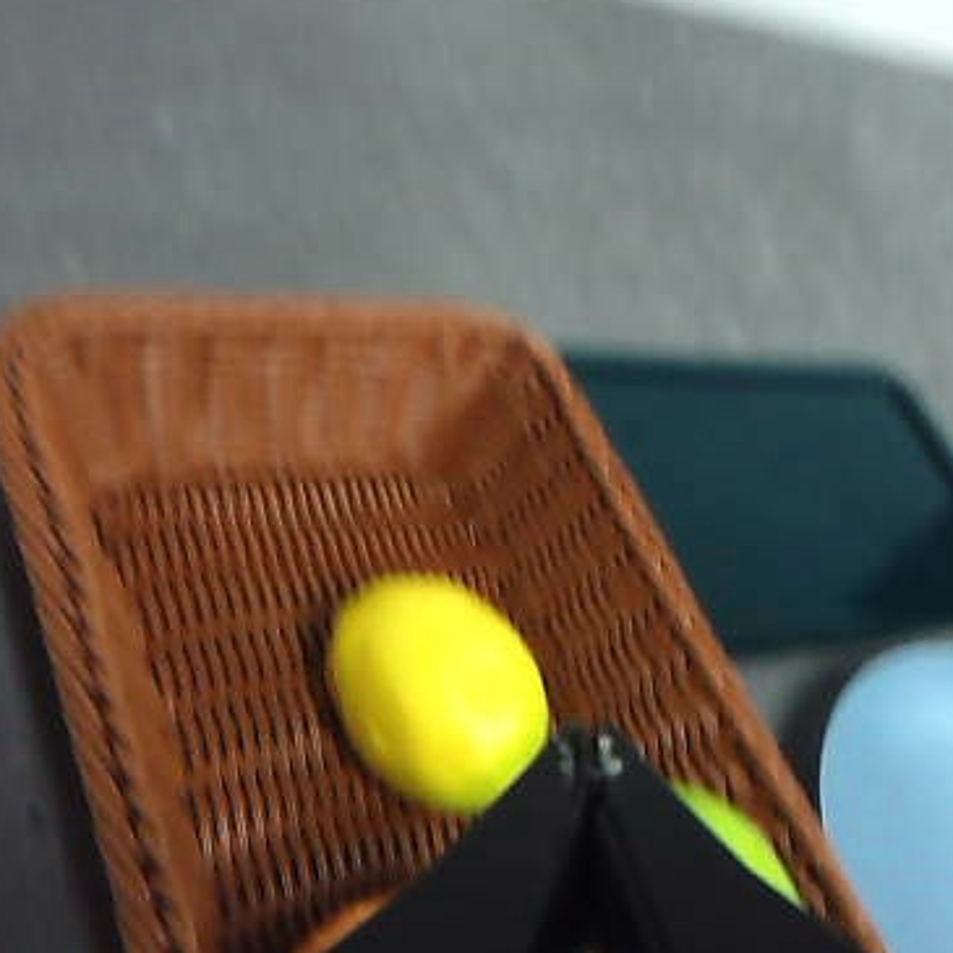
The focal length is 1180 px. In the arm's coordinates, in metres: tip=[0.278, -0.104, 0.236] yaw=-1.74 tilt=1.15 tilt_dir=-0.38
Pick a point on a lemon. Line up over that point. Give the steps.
Lemon: at (434, 690)
Going straight down, the gripper lands: below the image
Error right in the image ≈ 0.027 m
Error up in the image ≈ 0.120 m
Image right, in the arm's axes = (cos(yaw), sin(yaw)) = (cos(-1.74), sin(-1.74)) = (-0.168, -0.986)
Image up, in the arm's axes = (-sin(yaw), cos(yaw)) = (0.986, -0.168)
Move = error right · image right + error up · image up = 0.027 · (-0.168, -0.986) + 0.120 · (0.986, -0.168) = (0.114, -0.047) m
Goal = tip + move = (0.278, -0.104) + (0.114, -0.047) = (0.392, -0.151) m
Distance to move = √(0.114² + (-0.047)²) = 0.123 m
Lined up to begin with (within 0.02 m)? 0.123 ≥ 0.02, so no
